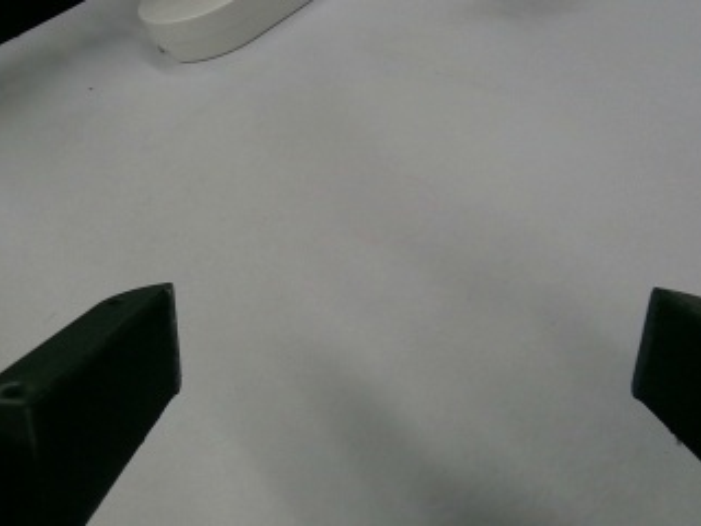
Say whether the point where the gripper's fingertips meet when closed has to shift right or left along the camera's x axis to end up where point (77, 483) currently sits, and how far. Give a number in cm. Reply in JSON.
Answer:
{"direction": "left", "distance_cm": 4.8}

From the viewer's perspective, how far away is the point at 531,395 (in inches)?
5.67

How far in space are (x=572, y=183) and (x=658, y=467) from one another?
0.347 feet

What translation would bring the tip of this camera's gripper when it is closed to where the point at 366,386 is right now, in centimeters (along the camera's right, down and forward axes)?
(-0.5, 3.5, 4.8)

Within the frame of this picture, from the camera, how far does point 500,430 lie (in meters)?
0.141

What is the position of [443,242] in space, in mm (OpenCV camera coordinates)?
(37, -8, 187)

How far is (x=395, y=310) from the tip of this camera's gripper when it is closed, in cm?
6.4

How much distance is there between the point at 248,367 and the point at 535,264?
0.366 ft

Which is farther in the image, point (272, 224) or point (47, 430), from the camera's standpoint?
point (272, 224)

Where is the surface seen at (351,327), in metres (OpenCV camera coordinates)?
(0.001, 0.024, 0.175)

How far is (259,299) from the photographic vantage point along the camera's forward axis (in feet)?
0.641

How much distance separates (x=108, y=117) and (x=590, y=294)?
12.38 inches

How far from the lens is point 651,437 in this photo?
129mm

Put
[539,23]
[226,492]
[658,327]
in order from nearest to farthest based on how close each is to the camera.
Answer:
[658,327] → [226,492] → [539,23]

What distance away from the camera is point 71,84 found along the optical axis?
0.372 metres

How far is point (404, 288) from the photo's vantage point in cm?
17.9

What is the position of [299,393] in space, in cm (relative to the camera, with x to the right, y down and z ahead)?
(-1.8, 4.5, 16.6)

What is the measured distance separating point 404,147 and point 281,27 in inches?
6.71

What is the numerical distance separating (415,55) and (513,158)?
103mm

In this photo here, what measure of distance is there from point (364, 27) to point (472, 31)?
7.1 cm

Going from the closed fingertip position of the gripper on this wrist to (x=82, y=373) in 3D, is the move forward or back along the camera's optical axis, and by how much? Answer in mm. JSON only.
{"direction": "back", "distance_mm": 46}

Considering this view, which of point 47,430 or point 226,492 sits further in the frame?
point 226,492

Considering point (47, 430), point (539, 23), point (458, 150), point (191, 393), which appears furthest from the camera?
point (539, 23)

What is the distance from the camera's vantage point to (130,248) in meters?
0.236

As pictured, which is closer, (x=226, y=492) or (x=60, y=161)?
(x=226, y=492)

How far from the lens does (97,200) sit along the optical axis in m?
0.268

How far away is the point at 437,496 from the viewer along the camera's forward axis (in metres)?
0.135
